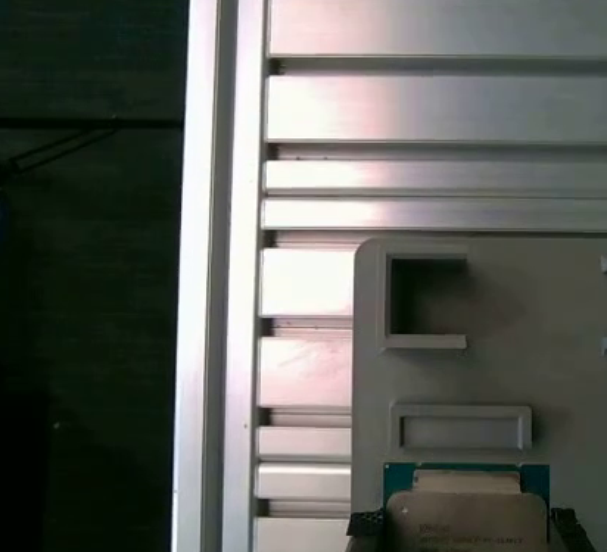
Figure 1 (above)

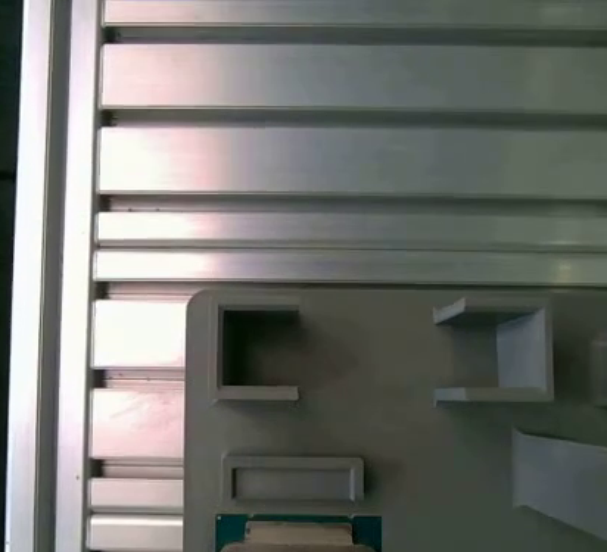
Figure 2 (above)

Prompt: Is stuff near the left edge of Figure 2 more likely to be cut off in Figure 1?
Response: No.

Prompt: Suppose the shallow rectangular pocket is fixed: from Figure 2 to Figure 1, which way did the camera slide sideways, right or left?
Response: Left.

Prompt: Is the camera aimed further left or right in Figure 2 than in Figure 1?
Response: Right.

